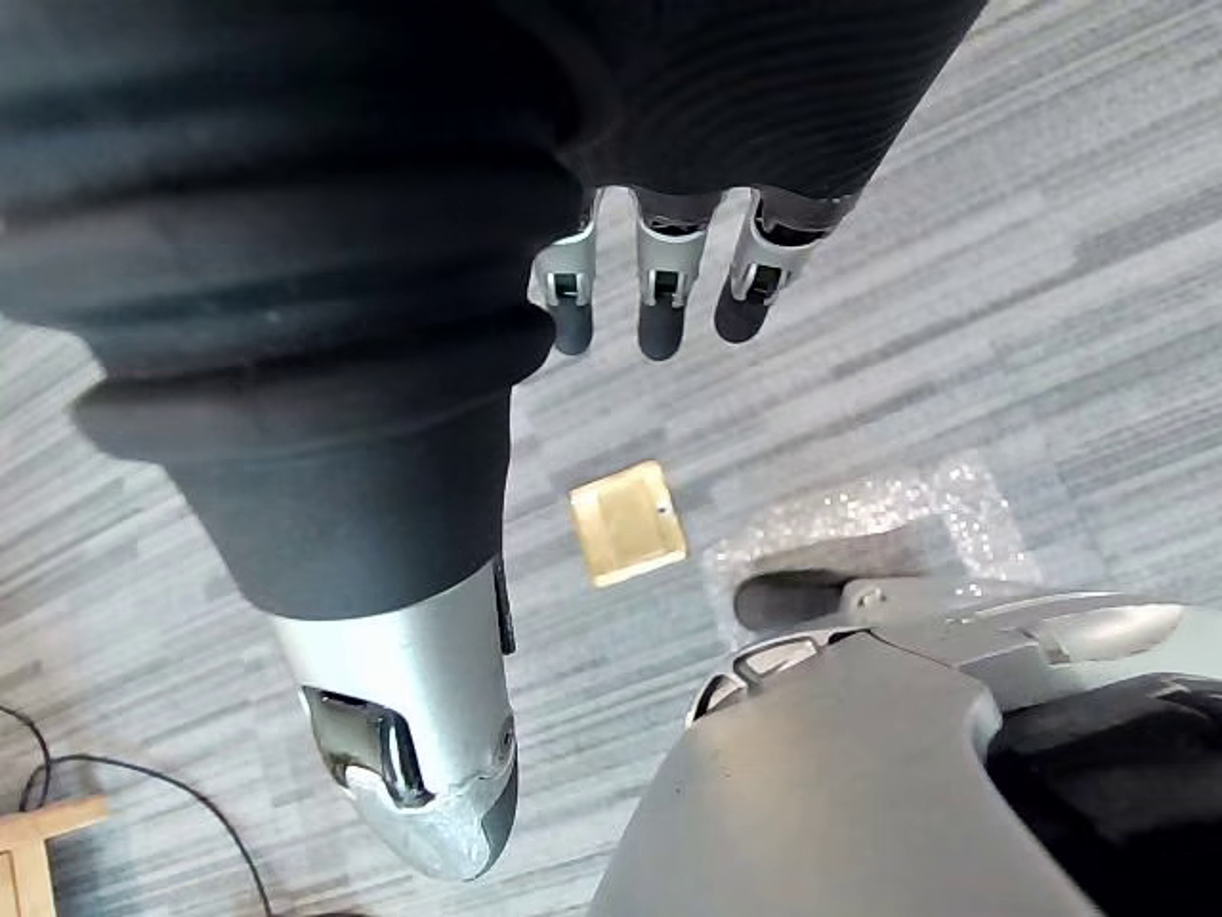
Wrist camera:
Point to the brass floor plate, then give the depth in centimeters. It may not be in the frame, in which case answer "null".

<627, 520>, 63.8 centimeters

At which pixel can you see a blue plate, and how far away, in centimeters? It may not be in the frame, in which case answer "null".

null

